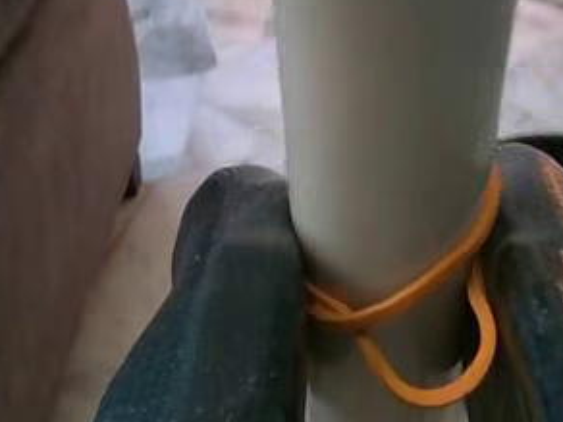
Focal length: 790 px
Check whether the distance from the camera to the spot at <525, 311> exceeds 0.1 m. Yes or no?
No.
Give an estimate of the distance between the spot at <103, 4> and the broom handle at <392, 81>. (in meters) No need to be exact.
About 1.09 m.
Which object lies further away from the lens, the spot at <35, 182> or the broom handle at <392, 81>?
The spot at <35, 182>.
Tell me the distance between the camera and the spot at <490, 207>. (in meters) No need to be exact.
About 0.08 m.
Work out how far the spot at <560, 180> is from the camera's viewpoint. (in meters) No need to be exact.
About 0.08 m.
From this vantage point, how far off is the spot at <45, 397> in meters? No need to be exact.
About 0.91 m.
